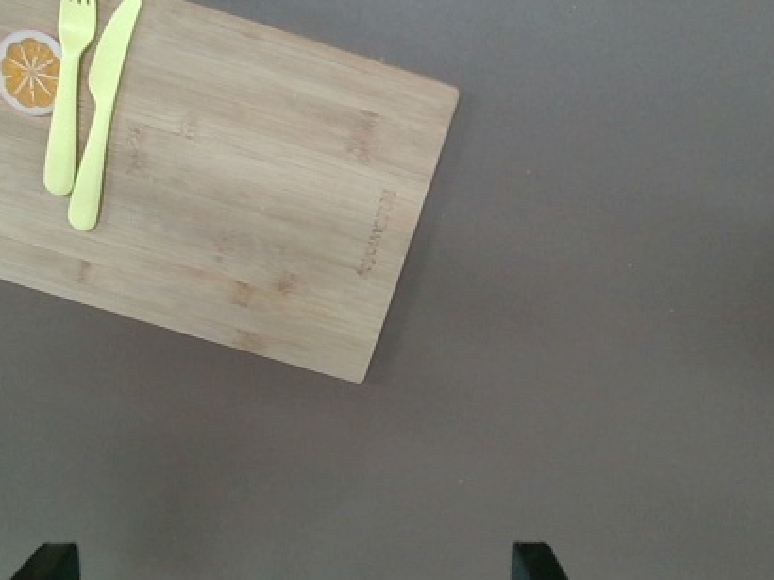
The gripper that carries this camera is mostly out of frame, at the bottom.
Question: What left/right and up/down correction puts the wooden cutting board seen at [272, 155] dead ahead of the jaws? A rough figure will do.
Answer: left by 4 cm and up by 12 cm

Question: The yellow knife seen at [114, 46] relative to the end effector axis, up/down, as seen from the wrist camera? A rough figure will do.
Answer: up by 20 cm

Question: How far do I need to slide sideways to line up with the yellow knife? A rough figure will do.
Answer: left by 15 cm

